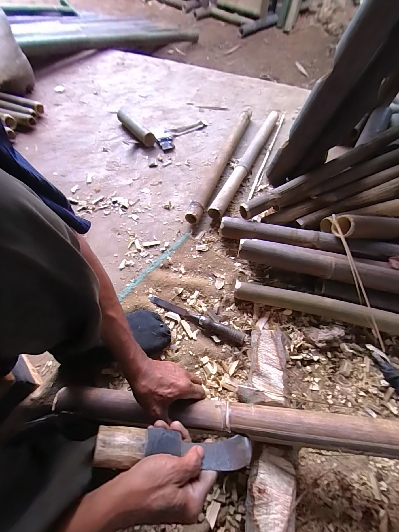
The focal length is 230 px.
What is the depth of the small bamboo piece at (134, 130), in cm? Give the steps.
Edges: (117, 115), (154, 144)
Real size parallel to the image plane ≈ 19.4 cm
Size in the image = sqrt((154 - 117)^2 + (144 - 115)^2) = 47 px
Distance from the camera = focal length * real size / size in the image = 230 * 19.4 / 47 = 94.9 cm
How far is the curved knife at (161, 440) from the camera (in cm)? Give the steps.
Edges: (94, 447), (252, 450)
Real size parallel to the image plane ≈ 22.1 cm
Size in the image = sqrt((252 - 94)^2 + (450 - 447)^2) = 158 px
Distance from the camera = focal length * real size / size in the image = 230 * 22.1 / 158 = 32.2 cm
